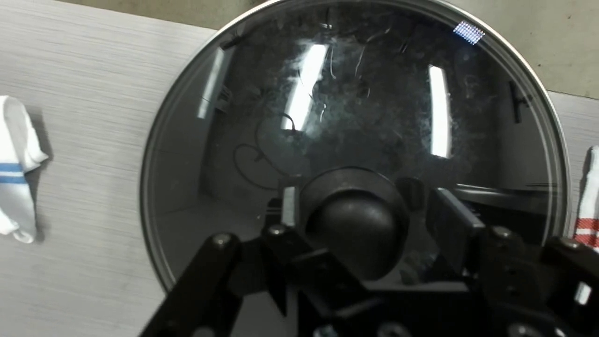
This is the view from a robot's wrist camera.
Distance from camera: which is greater, the point at (90, 277) or the point at (259, 85)? Return JSON.
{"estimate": "point at (90, 277)"}

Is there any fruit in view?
No, none is visible.

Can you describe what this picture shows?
A black robotic gripper is positioned over the knob of a round, dark, shiny lid, with white striped cloths lying on either side.

Is the dark knob at (358, 229) less than 23 cm out from the lens? Return JSON.
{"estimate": true}

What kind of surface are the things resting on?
A light grey, streaked surface.

